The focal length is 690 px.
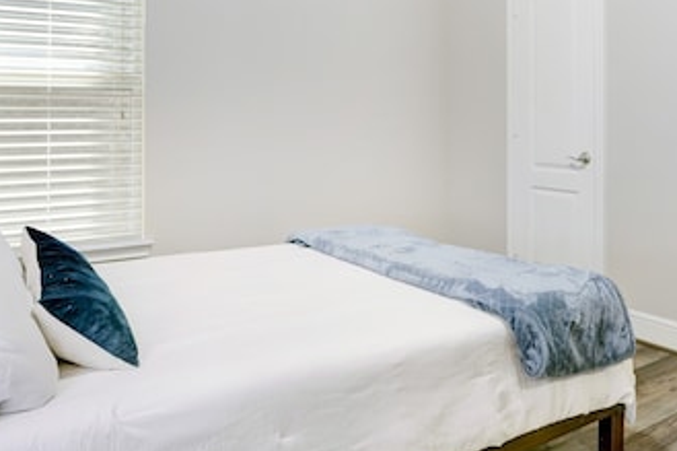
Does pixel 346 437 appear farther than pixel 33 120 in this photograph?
No

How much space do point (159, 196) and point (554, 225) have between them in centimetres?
219

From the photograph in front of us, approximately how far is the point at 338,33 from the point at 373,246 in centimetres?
182

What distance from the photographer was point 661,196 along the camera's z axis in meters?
3.25

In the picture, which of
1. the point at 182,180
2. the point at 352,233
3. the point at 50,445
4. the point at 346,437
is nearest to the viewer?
the point at 50,445

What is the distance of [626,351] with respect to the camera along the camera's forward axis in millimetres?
2200

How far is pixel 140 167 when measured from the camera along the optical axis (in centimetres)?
375

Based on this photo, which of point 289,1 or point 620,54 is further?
point 289,1

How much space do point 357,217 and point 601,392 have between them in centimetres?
240

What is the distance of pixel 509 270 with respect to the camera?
2.37m

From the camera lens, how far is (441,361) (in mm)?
1892

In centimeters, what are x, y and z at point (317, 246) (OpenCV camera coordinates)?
(-8, 8, 310)

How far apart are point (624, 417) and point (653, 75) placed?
1767 millimetres

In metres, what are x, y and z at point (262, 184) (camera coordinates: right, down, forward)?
(-0.42, -0.25, 4.06)

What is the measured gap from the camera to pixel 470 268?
7.92ft

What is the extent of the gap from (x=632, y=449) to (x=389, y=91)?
2711mm

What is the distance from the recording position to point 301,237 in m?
3.25

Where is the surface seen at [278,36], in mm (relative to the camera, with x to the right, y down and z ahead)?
(-338, -1106, 4006)

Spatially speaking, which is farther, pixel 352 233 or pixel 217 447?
pixel 352 233

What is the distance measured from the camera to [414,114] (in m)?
4.52

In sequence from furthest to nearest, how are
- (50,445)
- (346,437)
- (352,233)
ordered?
(352,233)
(346,437)
(50,445)

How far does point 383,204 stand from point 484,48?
1207 millimetres

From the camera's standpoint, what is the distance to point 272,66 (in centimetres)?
401
